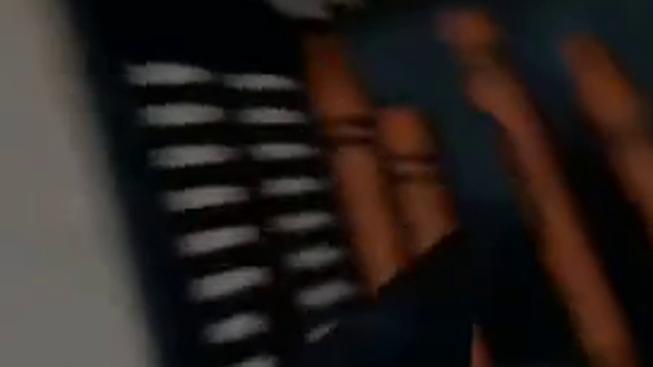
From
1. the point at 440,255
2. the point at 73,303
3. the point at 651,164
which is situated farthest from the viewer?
the point at 73,303

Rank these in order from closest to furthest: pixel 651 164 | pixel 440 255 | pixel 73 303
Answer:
pixel 440 255 → pixel 651 164 → pixel 73 303

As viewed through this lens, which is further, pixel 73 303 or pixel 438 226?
pixel 73 303

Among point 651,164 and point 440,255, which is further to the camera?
point 651,164

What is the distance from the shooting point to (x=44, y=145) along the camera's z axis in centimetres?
18.8

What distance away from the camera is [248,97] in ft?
0.47

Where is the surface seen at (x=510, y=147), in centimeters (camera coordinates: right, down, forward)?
(3.5, -0.7, 14.3)

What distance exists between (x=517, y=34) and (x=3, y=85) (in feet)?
0.38

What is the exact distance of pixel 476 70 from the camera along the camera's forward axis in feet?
0.48

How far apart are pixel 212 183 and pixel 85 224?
0.06 meters

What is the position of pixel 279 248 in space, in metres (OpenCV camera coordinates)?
(-0.007, 0.011, 0.138)

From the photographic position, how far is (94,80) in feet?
0.39

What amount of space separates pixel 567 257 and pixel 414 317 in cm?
7.0

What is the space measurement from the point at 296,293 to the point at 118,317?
57 millimetres

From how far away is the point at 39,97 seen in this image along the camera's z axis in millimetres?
188

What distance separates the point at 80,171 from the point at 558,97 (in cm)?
10.5

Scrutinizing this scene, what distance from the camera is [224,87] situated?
138mm

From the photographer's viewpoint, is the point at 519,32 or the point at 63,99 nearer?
the point at 519,32

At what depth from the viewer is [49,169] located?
0.19 m

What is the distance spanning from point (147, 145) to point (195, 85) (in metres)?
0.02

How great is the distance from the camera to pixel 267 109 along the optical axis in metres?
0.15

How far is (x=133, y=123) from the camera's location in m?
0.12

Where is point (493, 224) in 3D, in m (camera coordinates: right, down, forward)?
(0.032, 0.008, 0.145)
